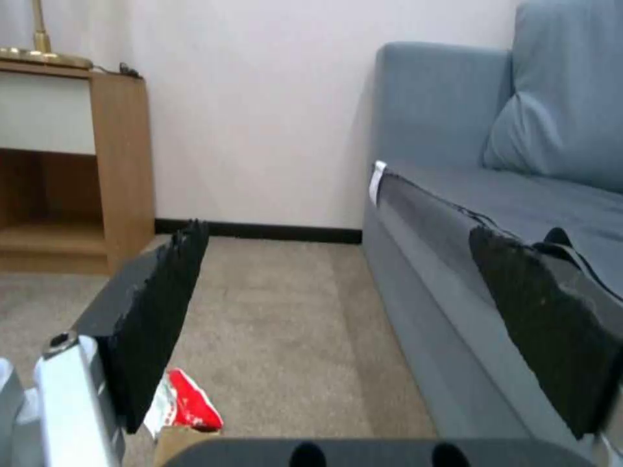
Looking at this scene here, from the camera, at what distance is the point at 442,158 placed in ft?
3.467

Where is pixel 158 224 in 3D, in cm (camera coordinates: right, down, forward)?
(-60.2, -3.1, 123.4)

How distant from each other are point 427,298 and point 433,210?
4.78 inches

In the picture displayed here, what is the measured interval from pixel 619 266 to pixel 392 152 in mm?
804

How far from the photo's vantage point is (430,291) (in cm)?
55.8

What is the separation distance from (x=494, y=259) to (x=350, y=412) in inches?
21.73

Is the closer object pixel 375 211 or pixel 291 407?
pixel 291 407

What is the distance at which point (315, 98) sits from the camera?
1178 millimetres

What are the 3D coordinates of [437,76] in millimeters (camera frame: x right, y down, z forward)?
(414, -393, 1029)

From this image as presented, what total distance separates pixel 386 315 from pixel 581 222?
515 millimetres

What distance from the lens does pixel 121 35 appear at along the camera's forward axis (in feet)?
3.617

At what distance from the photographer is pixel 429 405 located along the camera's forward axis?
0.569 meters

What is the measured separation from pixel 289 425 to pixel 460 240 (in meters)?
0.375

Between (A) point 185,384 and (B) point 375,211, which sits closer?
(A) point 185,384

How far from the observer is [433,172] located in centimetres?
80.5

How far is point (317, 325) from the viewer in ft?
2.709

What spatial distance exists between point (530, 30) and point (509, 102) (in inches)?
6.44

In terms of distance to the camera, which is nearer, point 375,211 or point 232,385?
point 232,385

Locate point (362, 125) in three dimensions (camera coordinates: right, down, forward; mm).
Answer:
(196, -316, 1207)

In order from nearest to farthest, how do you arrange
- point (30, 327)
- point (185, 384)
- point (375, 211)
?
1. point (185, 384)
2. point (30, 327)
3. point (375, 211)

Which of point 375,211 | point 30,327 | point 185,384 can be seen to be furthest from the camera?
point 375,211

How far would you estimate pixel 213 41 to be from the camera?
1122 millimetres

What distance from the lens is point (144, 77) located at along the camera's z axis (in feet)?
3.724
